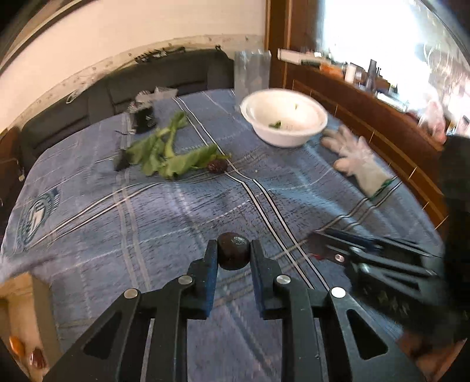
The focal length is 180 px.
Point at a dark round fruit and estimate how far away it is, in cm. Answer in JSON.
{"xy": [233, 251], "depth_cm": 11.5}
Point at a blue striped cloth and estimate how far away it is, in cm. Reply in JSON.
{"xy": [147, 220], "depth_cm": 19.1}
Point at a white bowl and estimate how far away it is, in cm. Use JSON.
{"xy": [283, 117], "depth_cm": 32.2}
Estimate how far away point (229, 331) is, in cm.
12.4
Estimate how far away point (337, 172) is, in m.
0.240
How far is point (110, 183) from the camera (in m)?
0.233
